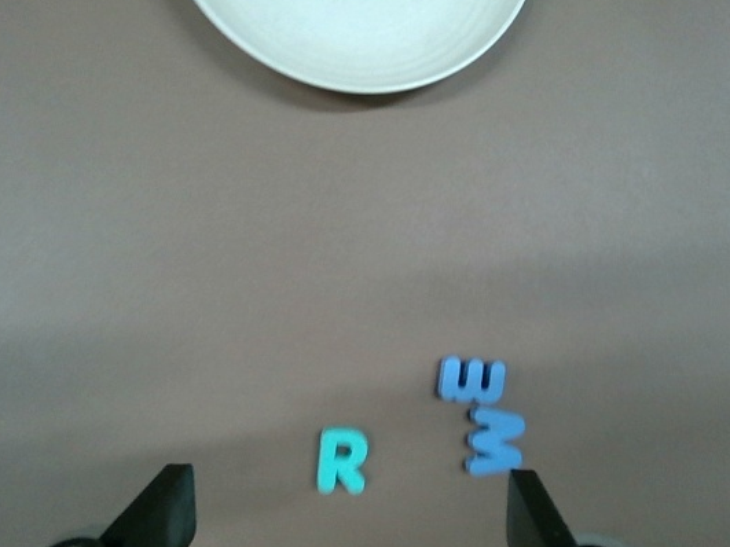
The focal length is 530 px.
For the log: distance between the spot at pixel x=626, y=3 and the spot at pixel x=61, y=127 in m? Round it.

approximately 0.33 metres

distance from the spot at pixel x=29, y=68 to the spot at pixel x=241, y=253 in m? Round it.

approximately 0.14 metres

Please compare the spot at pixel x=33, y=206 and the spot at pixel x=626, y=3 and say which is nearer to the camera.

the spot at pixel x=33, y=206

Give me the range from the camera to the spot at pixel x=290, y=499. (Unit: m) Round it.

approximately 0.29 metres

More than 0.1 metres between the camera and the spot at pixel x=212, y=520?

yes

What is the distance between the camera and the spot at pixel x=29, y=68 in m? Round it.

approximately 0.28 metres

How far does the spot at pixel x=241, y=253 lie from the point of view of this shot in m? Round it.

approximately 0.29 metres

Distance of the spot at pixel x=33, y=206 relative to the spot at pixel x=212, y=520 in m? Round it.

approximately 0.19 metres

